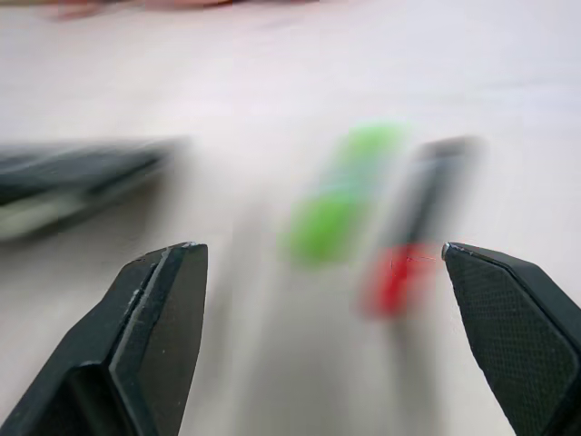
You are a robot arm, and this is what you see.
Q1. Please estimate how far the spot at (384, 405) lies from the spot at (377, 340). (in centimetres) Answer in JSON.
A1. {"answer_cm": 2.4}

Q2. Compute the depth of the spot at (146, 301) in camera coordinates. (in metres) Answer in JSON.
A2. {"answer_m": 0.064}

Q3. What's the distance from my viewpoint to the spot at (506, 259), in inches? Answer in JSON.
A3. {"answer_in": 3.1}

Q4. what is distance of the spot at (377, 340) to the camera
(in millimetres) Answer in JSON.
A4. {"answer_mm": 135}

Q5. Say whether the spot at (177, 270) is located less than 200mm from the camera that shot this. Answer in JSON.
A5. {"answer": true}

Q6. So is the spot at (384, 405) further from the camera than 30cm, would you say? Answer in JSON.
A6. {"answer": false}

